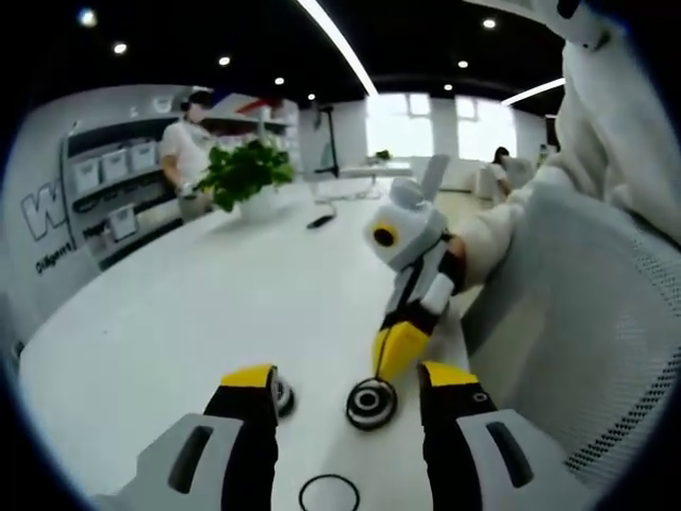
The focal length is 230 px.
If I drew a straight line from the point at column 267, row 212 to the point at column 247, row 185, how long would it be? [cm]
approximately 14.7 centimeters
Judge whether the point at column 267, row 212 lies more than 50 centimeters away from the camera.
yes
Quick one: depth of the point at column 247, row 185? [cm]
approximately 67.2 centimeters
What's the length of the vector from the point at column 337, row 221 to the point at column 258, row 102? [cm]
approximately 402.7 centimeters
